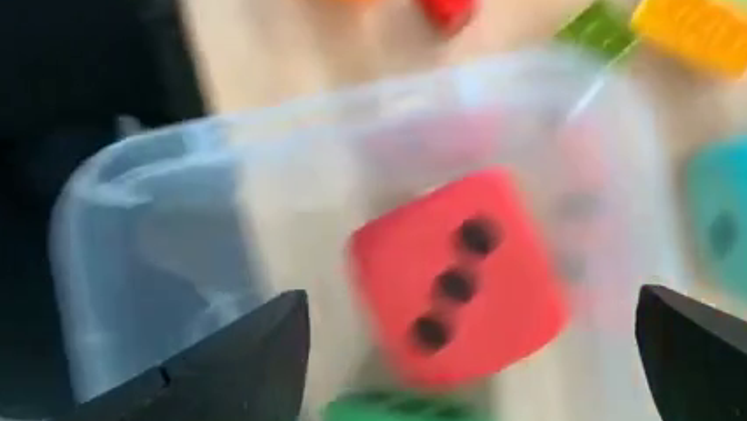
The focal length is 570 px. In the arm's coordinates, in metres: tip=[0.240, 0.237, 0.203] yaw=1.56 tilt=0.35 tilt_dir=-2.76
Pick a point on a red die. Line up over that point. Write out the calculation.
Red die: pixel (462, 278)
Where the gripper would land: (500, 258)
Offset right in the picture: about -0.015 m
Offset up in the picture: about -0.008 m
Picture right, in the arm's axes = (cos(yaw), sin(yaw)) = (cos(1.56), sin(1.56)) = (0.011, 1.000)
Picture up, in the arm's axes = (-sin(yaw), cos(yaw)) = (-1.000, 0.011)
Move = offset right * picture right + offset up * picture up = -0.015 * (0.011, 1.000) + (-0.008) * (-1.000, 0.011) = (0.008, -0.015) m
Goal = tip + move = (0.240, 0.237) + (0.008, -0.015) = (0.248, 0.222) m
Length of the move = sqrt(0.008^2 + (-0.015)^2) = 0.017 m
Lined up before the move (within 0.02 m)? 0.017 < 0.02, so yes
